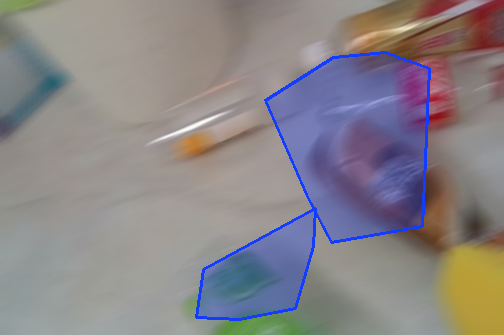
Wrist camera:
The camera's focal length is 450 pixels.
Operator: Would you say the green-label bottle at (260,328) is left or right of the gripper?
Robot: right
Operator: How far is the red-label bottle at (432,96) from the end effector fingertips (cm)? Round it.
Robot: 32 centimeters
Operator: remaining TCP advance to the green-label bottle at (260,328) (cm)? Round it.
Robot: 12 centimeters
